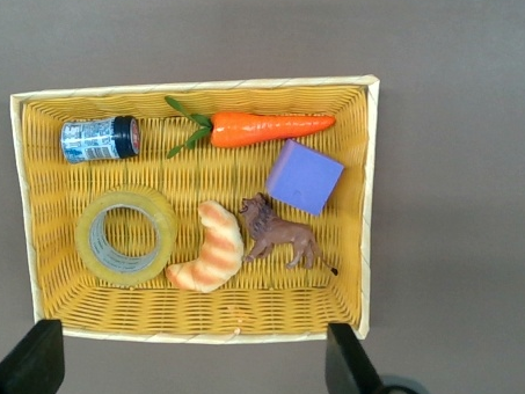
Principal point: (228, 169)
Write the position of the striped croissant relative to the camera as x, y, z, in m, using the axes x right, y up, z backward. (-0.026, -0.121, -0.528)
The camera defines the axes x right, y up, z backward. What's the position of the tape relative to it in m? (-0.125, -0.117, -0.526)
